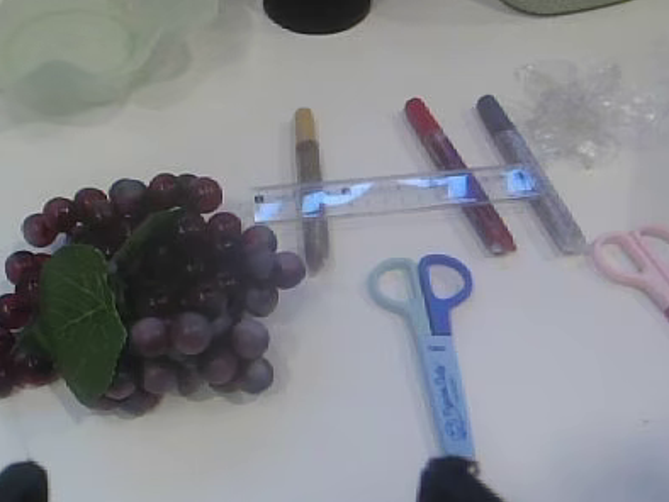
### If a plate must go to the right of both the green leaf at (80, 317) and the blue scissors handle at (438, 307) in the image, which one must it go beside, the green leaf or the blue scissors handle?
The blue scissors handle

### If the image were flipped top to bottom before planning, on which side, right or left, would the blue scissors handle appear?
Right

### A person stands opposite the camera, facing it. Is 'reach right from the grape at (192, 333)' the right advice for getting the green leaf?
Yes

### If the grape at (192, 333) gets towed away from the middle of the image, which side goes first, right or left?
Left

